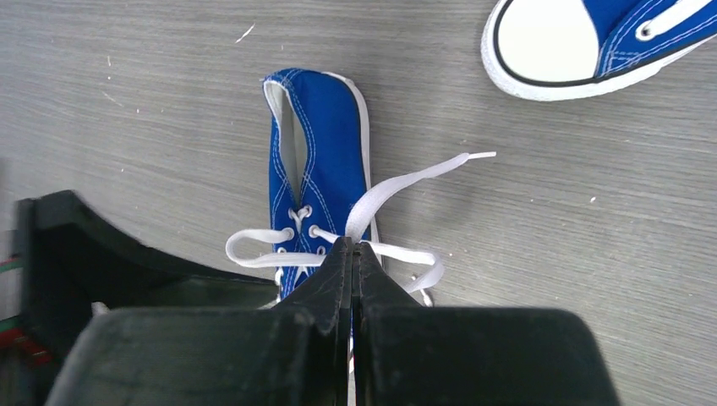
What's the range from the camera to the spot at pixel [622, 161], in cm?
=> roughly 23.3 centimetres
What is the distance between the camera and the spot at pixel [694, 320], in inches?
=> roughly 9.1 inches
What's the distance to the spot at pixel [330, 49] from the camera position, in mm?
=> roughly 298 millimetres
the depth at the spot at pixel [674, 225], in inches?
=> roughly 9.0 inches
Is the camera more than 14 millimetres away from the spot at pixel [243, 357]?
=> yes
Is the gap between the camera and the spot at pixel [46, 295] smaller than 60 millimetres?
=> no
